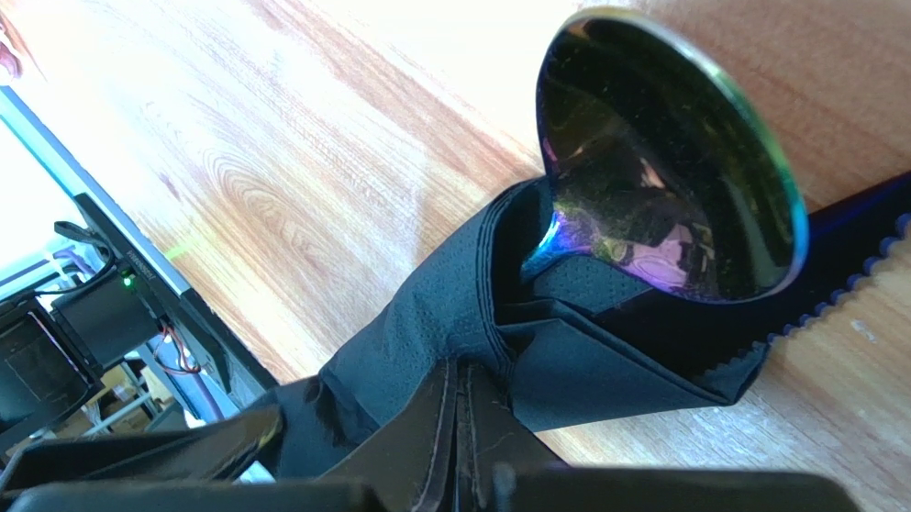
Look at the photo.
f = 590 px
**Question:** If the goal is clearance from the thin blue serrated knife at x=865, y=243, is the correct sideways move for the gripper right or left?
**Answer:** left

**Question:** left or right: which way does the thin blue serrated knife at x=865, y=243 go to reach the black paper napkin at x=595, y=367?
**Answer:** left

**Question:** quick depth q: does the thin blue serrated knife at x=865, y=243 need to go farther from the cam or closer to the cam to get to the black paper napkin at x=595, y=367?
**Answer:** farther

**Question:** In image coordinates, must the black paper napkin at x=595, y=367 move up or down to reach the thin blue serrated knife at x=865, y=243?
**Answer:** up

